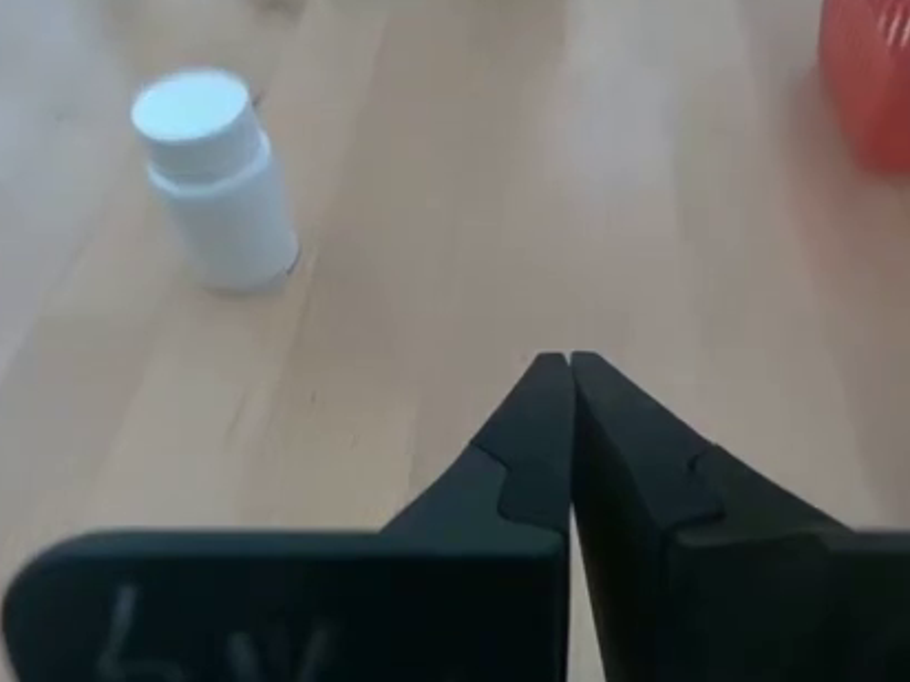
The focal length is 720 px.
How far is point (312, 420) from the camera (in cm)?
23.1
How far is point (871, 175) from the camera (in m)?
0.307
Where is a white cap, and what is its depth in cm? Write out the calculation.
Pixel: (195, 120)
Opposite edges: (146, 142), (251, 107)
Size in the image = √((251 - 146)² + (142 - 107)²) = 111 px
Actual size ≈ 3.3 cm
Distance = focal length · actual size / size in the image = 720 · 3.3 / 111 = 21.4 cm
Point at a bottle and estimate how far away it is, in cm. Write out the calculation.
Pixel: (215, 173)
Opposite edges: (177, 74), (255, 288)
Size in the image = √((255 - 177)² + (288 - 74)²) = 228 px
Actual size ≈ 7.6 cm
Distance = focal length · actual size / size in the image = 720 · 7.6 / 228 = 24.0 cm
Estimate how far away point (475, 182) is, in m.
0.304
